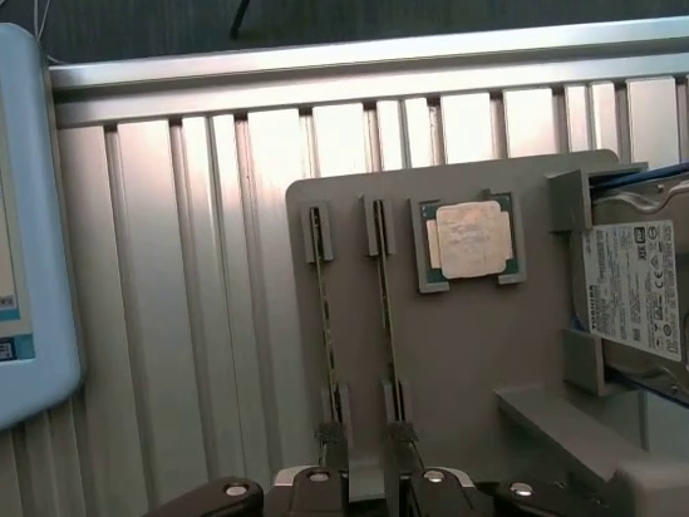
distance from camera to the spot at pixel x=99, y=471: 30.0cm
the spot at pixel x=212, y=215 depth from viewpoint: 30.3cm
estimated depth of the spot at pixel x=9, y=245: 26.5cm
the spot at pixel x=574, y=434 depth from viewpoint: 23.2cm
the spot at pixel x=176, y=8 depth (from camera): 113.3cm
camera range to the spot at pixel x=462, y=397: 30.4cm
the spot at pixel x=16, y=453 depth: 29.9cm
